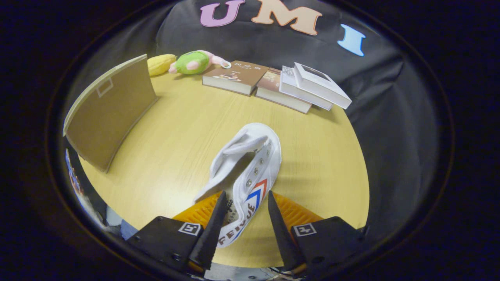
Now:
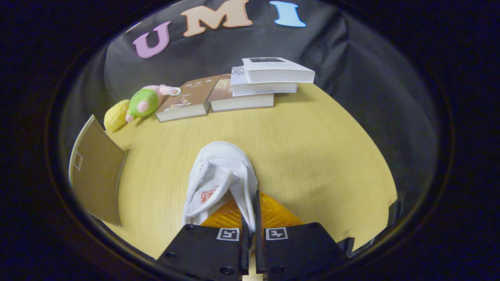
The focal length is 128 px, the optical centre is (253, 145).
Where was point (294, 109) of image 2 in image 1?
[321, 122]
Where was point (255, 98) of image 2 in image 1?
[295, 101]
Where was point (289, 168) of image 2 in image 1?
[301, 164]
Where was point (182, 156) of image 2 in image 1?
[217, 122]
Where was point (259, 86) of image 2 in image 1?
[303, 93]
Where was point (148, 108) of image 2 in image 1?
[196, 68]
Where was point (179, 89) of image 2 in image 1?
[229, 64]
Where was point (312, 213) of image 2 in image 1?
[304, 205]
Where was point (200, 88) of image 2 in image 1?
[249, 71]
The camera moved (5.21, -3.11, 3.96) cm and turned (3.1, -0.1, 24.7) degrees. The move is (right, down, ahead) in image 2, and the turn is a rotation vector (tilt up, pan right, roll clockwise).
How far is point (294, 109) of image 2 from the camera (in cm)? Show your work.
In image 1: (321, 122)
Lens distortion: too large to triangulate
Depth: about 33.1 cm
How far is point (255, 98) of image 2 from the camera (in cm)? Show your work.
In image 1: (295, 101)
Lens distortion: too large to triangulate
Depth: about 31.0 cm
